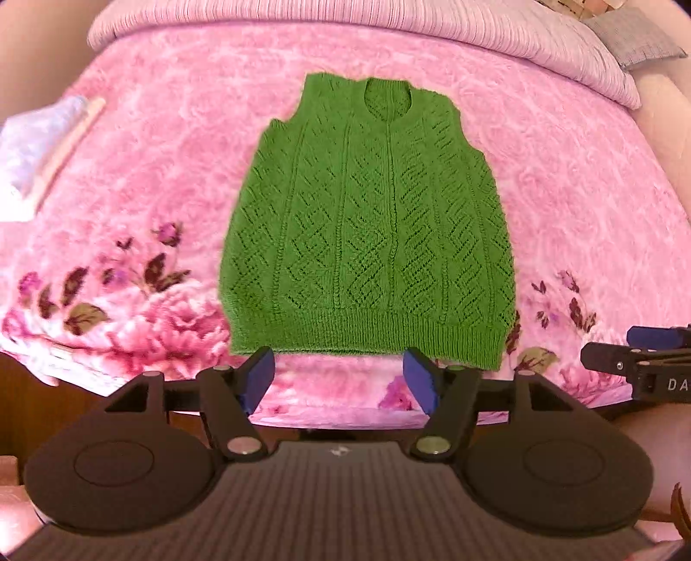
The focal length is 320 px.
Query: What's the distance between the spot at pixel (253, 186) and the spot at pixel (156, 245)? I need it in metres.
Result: 0.157 m.
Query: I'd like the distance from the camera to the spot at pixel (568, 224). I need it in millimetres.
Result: 474 mm.
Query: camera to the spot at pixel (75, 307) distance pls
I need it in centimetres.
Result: 32.6 cm.
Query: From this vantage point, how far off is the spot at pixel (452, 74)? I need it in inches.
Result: 24.4 in.
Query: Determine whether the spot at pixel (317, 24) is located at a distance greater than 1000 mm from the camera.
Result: No.
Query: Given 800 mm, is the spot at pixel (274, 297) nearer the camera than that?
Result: Yes.
